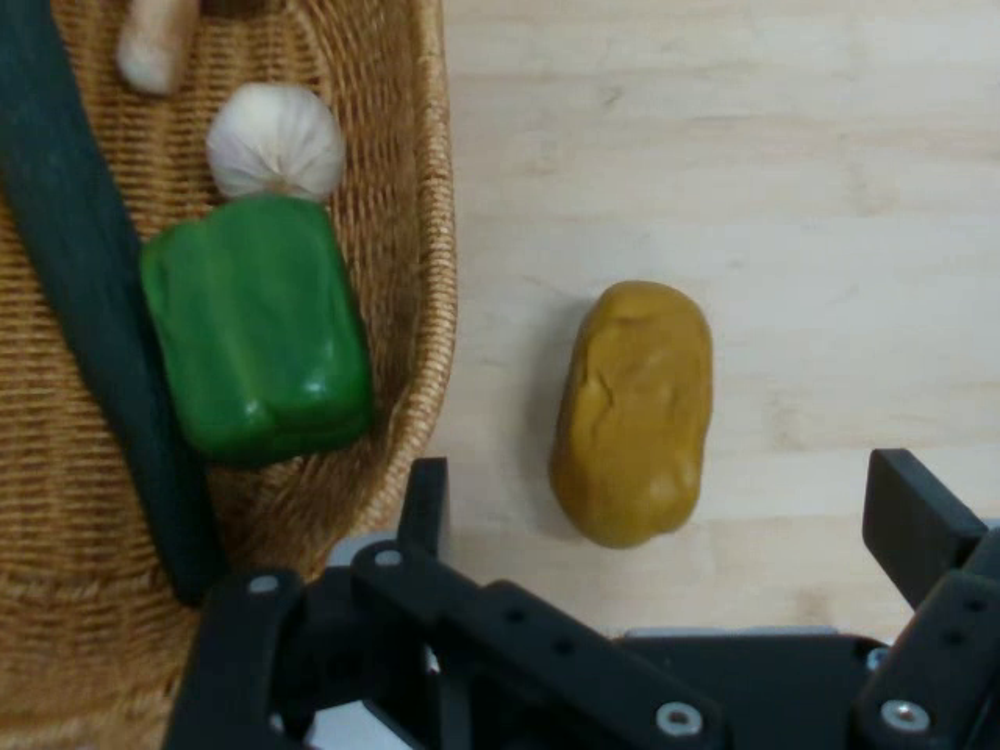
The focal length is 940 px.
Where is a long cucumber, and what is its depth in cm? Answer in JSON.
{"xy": [94, 299], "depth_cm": 31.5}
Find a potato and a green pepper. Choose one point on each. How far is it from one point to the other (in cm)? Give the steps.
Potato: at (633, 410), depth ≈ 31.0 cm
Green pepper: at (258, 327), depth ≈ 29.2 cm
Gap across the image ≈ 12.1 cm
Depth gap = 31.0 - 29.2 = 1.8 cm
Distance = √(gap across the image² + depth gap²) = √(12.1² + 1.8²) = 12.2 cm
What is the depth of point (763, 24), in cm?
42.1
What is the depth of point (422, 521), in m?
0.15
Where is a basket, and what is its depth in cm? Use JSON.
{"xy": [414, 235], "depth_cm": 32.6}
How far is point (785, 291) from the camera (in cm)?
38.2
